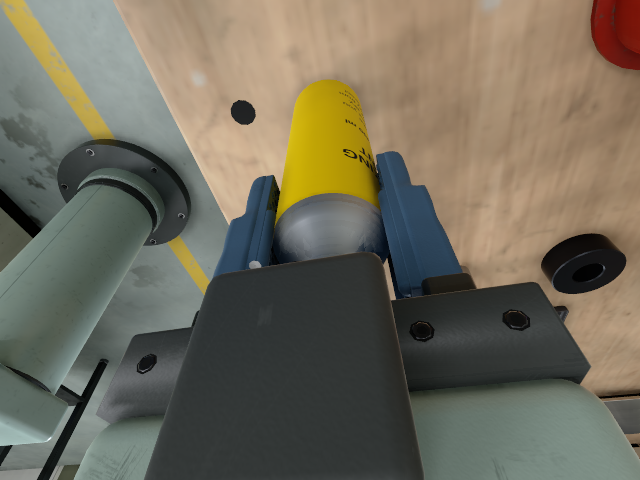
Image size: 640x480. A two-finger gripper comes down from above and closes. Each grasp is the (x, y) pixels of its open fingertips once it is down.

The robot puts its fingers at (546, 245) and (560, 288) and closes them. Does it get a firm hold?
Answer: Yes

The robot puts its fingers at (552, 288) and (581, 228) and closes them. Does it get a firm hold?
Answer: Yes

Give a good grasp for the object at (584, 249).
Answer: [[535, 280], [625, 236]]

